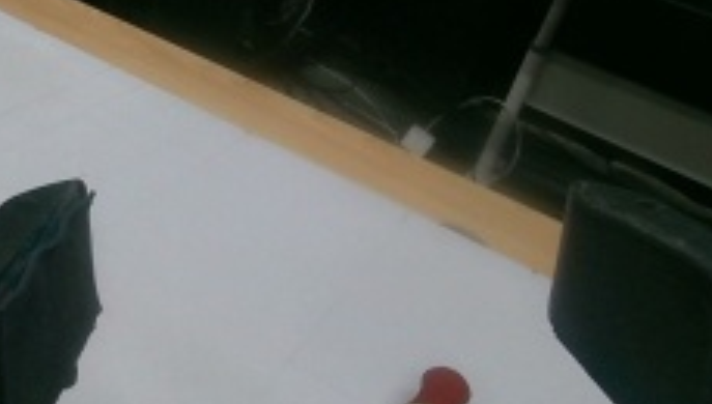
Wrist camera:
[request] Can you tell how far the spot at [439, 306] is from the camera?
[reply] 362 mm
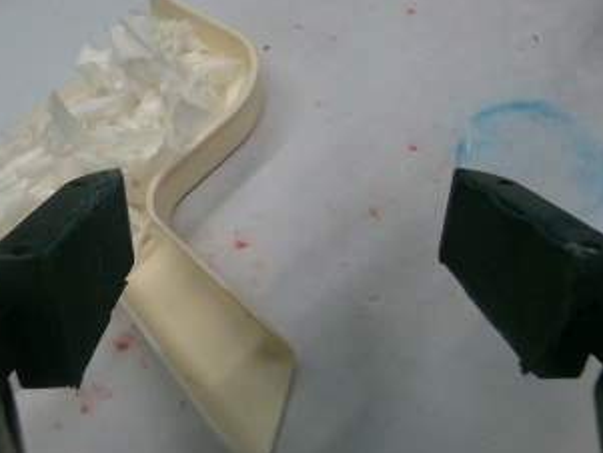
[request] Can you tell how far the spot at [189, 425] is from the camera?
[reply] 125 mm
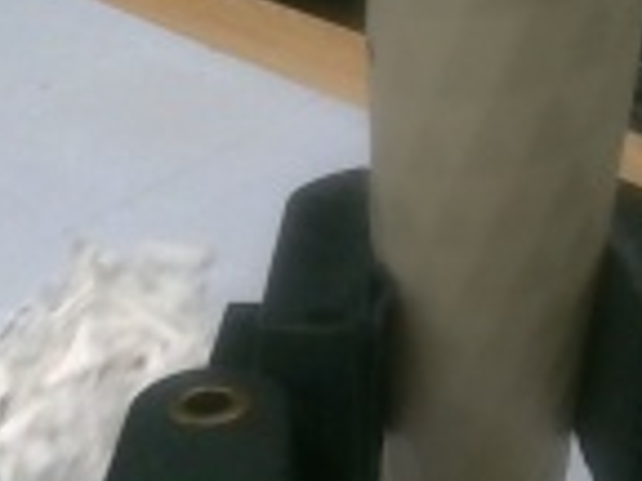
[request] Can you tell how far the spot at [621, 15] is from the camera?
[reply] 70 mm
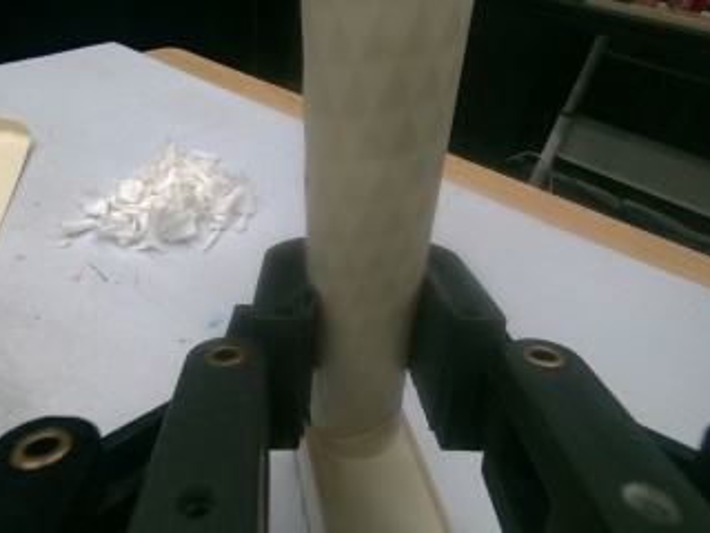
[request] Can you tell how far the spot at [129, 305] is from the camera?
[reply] 278 mm
